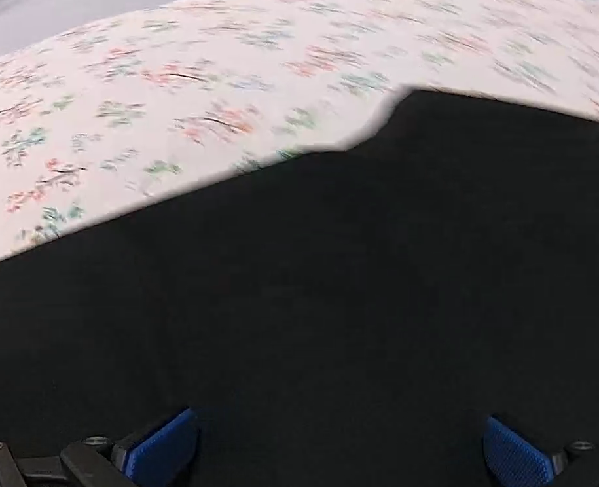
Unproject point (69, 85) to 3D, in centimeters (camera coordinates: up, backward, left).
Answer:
(13.5, -36.2, 19.1)

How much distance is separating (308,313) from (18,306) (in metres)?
0.126

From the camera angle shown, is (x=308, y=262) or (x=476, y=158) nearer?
(x=308, y=262)

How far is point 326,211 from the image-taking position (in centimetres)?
20.7

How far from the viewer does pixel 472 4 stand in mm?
442

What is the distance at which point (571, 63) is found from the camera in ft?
1.065

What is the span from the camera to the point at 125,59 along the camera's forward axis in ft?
1.264

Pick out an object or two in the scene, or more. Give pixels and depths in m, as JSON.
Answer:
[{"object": "black pants", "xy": [355, 275], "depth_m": 0.179}, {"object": "floral cloth", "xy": [93, 118], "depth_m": 0.308}]

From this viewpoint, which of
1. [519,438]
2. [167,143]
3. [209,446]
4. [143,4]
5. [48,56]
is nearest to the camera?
[519,438]

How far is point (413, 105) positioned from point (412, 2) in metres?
0.241

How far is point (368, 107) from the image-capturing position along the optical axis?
0.893ft

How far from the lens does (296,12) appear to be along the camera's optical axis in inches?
16.74

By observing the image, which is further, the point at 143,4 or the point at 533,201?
the point at 143,4

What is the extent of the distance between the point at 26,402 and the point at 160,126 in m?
0.182

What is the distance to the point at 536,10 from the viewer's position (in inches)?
17.37

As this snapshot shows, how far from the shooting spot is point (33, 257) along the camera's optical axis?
207mm

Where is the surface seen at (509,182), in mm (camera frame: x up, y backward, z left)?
(30, -213, -97)

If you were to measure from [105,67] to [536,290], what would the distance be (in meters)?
0.371
